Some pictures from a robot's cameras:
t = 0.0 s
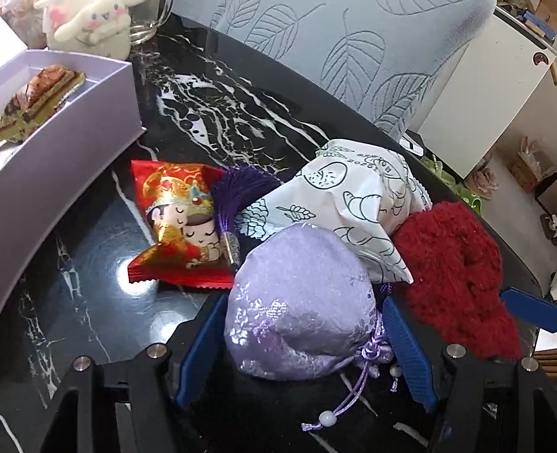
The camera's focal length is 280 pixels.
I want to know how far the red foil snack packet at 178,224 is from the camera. 11.3 cm
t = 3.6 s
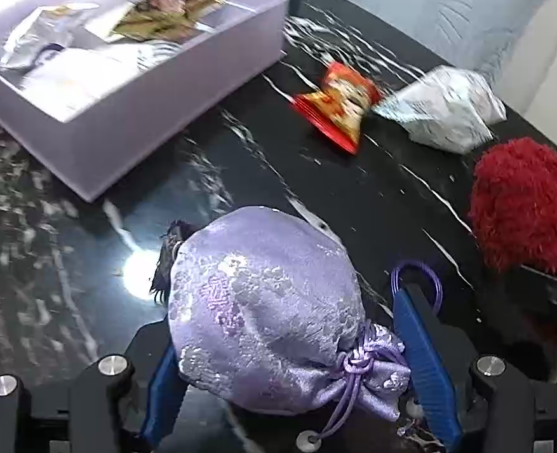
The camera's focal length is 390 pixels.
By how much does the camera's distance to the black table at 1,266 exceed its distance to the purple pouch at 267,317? 8.8 cm
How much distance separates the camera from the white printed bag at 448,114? 24.4 cm
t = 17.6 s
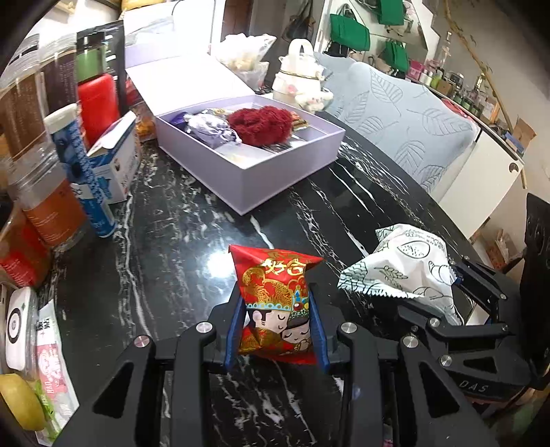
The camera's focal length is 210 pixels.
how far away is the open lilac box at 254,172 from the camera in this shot 20.0 cm
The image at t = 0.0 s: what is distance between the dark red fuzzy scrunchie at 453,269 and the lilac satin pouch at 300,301 7.1 cm
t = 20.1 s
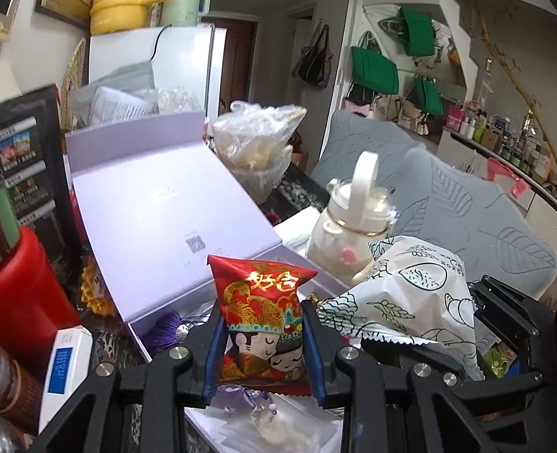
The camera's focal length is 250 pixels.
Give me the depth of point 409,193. 51.7 cm
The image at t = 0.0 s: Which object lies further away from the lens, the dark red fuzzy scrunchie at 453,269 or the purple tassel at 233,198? The purple tassel
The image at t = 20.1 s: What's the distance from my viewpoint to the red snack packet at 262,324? 9.1 cm
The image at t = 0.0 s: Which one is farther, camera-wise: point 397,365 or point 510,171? Point 510,171
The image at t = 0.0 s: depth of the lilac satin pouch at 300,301 9.1 cm
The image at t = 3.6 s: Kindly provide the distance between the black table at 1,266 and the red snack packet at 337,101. 23.6 cm
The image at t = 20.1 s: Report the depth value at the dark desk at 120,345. 21.7 cm
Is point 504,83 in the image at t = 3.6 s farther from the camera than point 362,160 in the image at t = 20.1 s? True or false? True
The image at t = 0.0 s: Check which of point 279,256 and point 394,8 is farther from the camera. Point 394,8
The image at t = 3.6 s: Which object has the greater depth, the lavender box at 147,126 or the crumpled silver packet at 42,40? The crumpled silver packet
